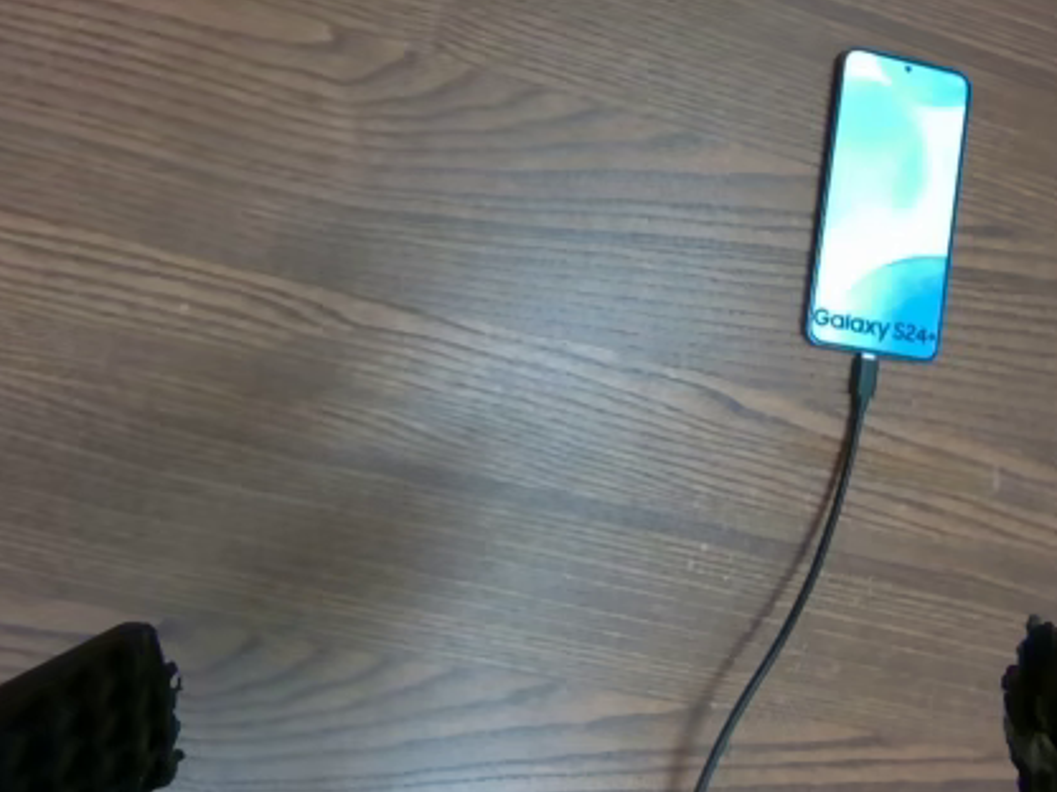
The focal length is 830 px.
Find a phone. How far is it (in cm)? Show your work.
Location: (898, 138)
Edge pixels: (871, 351), (905, 59)
Apparent size = sqrt((905 - 871)**2 + (351 - 59)**2) = 294 px
Physical size ~ 15.6 cm
Distance from the camera = focal length * physical size / apparent size = 830 * 15.6 / 294 = 44.0 cm
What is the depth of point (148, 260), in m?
0.370
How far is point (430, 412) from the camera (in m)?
0.392
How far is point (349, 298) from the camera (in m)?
0.386
